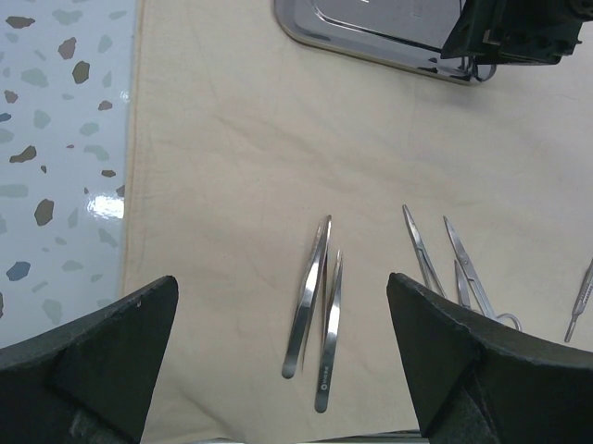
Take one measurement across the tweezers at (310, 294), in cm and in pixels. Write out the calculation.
Actual span ≈ 12.7 cm
Edge pixels: (286, 377), (330, 227)
Span in the image = √((330 - 286)² + (377 - 227)²) = 156 px
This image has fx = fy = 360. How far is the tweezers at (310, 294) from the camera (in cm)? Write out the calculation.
Distance = focal length · actual span / span in the image = 360 · 12.7 / 156 = 29.3 cm
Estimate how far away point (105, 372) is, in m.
0.093
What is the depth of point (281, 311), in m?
0.292
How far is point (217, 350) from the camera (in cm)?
27.5
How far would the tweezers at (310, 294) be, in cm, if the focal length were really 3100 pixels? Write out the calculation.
Distance = focal length · actual span / span in the image = 3100 · 12.7 / 156 = 252.4 cm
